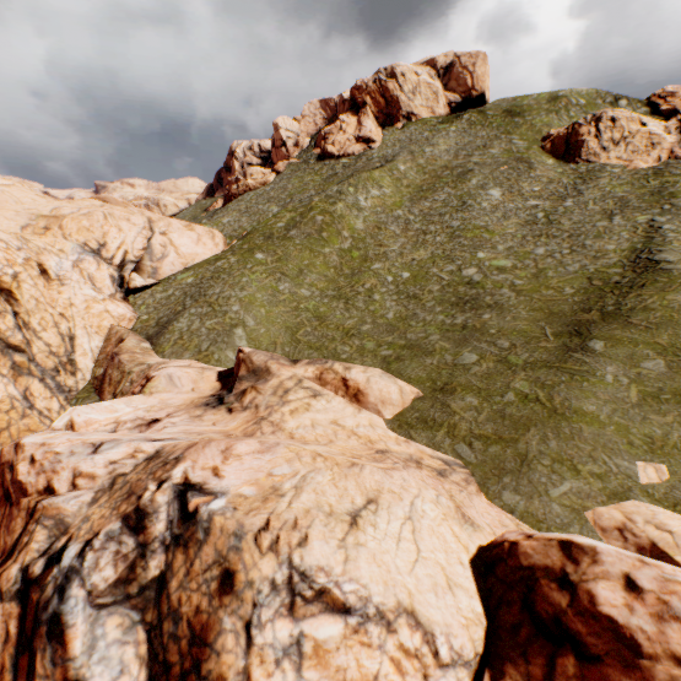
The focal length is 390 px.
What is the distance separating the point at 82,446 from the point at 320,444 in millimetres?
8490

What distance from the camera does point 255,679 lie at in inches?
303

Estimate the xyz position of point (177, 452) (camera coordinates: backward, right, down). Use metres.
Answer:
(-12.06, -5.11, 3.50)

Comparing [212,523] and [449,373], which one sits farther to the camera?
[449,373]

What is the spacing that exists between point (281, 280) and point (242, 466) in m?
26.7

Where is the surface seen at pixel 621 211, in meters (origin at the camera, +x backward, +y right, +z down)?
(-36.12, 25.10, -11.48)

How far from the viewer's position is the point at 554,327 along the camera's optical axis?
2441cm

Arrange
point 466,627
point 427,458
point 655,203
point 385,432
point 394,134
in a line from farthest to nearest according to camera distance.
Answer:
point 394,134, point 655,203, point 385,432, point 427,458, point 466,627

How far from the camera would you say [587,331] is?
74.6ft

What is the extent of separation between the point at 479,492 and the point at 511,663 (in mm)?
7035

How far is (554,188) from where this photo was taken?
45.4 metres

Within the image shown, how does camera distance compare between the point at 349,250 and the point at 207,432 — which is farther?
the point at 349,250

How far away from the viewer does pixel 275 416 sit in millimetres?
18167

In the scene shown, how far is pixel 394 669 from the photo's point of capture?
8.17m

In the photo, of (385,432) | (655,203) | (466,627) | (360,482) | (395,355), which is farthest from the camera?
(655,203)

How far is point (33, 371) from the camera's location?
24572mm

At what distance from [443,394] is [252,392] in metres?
10.3

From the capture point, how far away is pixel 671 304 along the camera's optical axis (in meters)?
22.2

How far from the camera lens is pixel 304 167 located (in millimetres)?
76613

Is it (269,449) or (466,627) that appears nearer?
(466,627)

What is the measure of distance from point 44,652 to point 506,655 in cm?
1030

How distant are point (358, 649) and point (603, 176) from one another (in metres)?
53.0

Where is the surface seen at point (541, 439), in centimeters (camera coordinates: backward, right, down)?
(-1681, 854, 425)
